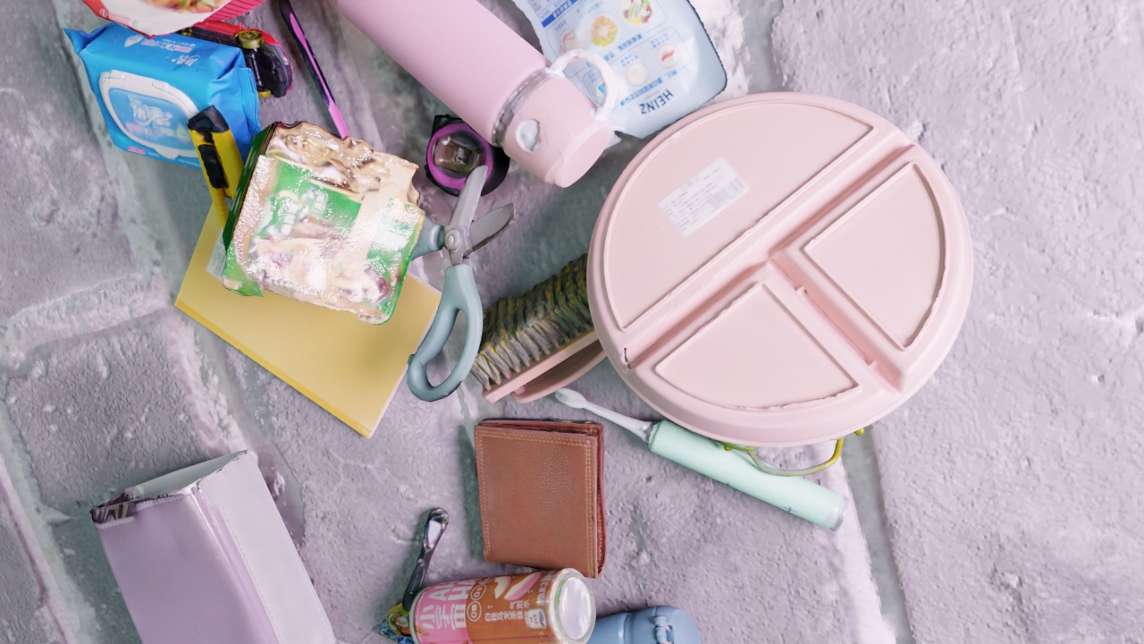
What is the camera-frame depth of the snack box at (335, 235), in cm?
57.0
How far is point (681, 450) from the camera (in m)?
0.579
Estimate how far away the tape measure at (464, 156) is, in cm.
58.0
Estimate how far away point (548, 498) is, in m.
0.618
